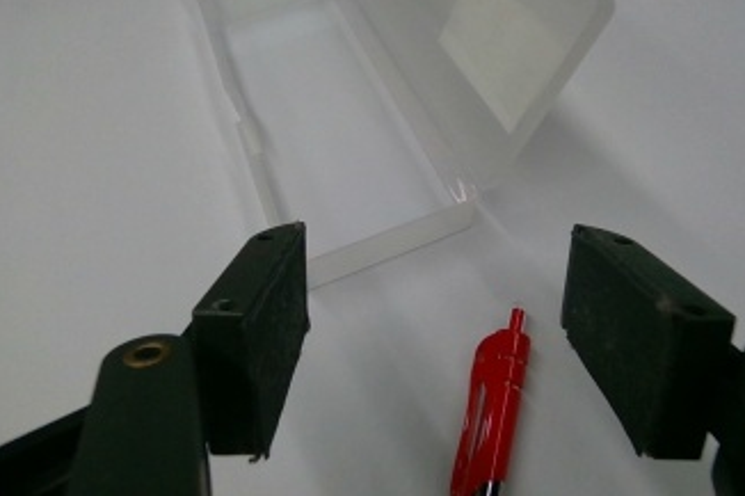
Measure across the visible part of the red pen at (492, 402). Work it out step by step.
Actual span: about 1.4 cm
Opposite edges: (469, 398), (518, 408)
Span in the image = sqrt((518 - 469)^2 + (408 - 398)^2) = 50 px
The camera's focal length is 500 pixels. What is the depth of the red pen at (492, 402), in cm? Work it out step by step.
Distance from the camera = focal length * actual span / span in the image = 500 * 1.4 / 50 = 14.0 cm
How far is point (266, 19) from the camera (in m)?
0.268
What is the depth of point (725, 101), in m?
0.211
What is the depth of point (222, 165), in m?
0.214
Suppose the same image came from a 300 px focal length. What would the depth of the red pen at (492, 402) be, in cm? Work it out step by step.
Distance from the camera = focal length * actual span / span in the image = 300 * 1.4 / 50 = 8.4 cm
